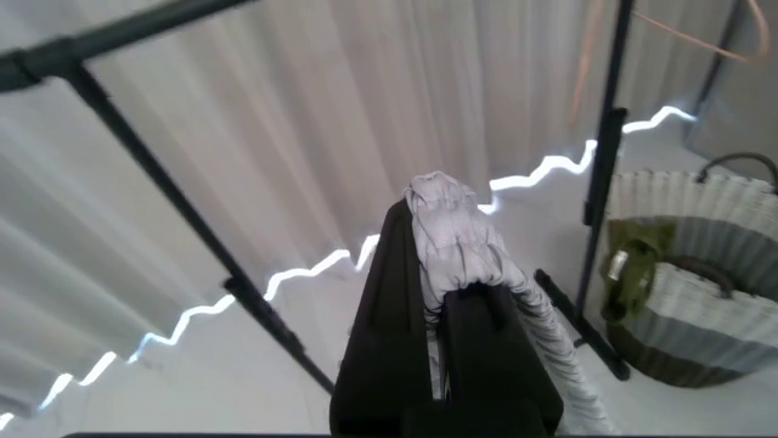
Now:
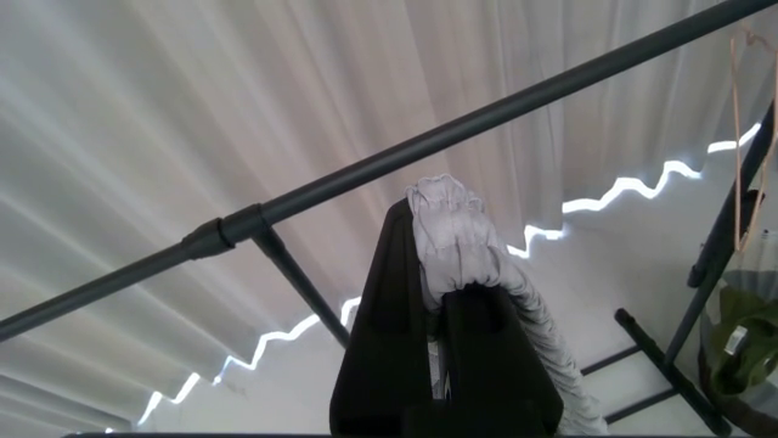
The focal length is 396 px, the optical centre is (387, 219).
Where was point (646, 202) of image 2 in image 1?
[573, 177]
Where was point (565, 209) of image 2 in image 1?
[495, 186]
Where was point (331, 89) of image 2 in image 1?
[241, 34]
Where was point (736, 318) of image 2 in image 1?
[619, 243]
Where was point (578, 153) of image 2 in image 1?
[501, 125]
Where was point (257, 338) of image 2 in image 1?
[179, 313]
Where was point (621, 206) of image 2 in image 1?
[551, 182]
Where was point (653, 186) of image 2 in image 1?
[578, 162]
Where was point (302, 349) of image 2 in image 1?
[226, 322]
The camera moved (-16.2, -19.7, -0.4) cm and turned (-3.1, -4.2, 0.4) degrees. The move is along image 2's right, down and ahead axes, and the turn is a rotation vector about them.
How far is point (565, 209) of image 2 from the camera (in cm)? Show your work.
Match in image 1: (495, 186)
Lens distortion: small
Corrected for the turn = (495, 186) rotated by (3.1, 4.2, -0.4) degrees = (527, 162)
Shift in y = 162 - 209 = -47 px
Pixels from centre = 162 - 219 = -57 px
Depth = (focal length * move down - pixels from centre * move ahead) / shift = (396 * (-19.7) - (-57) * (-0.4)) / (-47) = (-7801.2 - 22.8) / (-47) = -7824 / (-47) = 166.5 cm
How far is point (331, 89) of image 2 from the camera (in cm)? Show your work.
Match in image 1: (241, 34)
Lens distortion: small
Corrected for the turn = (241, 34) rotated by (3.1, 4.2, -0.4) degrees = (268, 13)
Shift in y = 13 - 89 = -76 px
Pixels from centre = 13 - 219 = -206 px
Depth = (focal length * move down - pixels from centre * move ahead) / shift = (396 * (-19.7) - (-206) * (-0.4)) / (-76) = (-7801.2 - 82.4) / (-76) = -7883.6 / (-76) = 103.7 cm
